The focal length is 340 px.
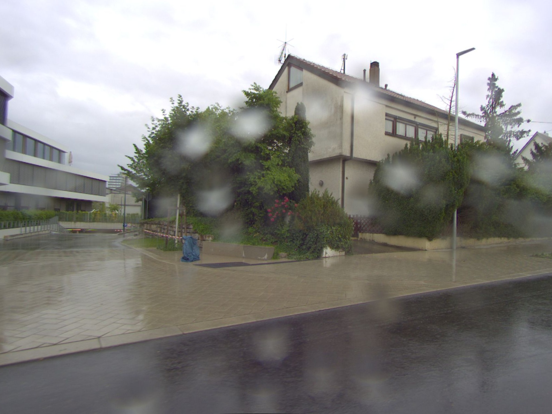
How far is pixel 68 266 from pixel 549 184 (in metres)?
21.7

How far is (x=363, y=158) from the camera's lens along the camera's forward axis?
55.9 feet

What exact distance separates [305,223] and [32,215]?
136 feet

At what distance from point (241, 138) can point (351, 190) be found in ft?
22.0

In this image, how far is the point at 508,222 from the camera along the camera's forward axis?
57.1 feet

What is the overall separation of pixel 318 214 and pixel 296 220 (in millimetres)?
769

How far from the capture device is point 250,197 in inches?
508

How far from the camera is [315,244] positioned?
36.1 feet

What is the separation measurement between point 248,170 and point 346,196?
6224 millimetres

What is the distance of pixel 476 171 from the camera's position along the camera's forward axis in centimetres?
1437

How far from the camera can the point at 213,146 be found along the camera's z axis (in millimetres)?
13106

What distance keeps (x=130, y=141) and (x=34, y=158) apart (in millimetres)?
36088

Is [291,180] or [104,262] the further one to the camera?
[291,180]

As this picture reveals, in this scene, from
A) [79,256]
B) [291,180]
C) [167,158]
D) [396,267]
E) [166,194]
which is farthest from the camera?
[166,194]

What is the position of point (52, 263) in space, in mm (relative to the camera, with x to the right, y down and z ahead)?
(-6035, 1451, 8929)

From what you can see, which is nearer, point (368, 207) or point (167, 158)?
point (167, 158)

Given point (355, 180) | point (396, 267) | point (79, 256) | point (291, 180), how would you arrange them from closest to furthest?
1. point (79, 256)
2. point (291, 180)
3. point (396, 267)
4. point (355, 180)

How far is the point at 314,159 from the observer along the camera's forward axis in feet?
57.4

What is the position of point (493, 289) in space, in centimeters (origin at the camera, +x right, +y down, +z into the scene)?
(988, 359, 1580)

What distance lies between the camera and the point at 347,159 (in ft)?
54.0

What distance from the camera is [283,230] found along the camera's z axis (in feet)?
38.9

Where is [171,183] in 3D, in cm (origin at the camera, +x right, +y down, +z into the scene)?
(-419, -90, 1353)

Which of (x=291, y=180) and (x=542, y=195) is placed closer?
(x=291, y=180)
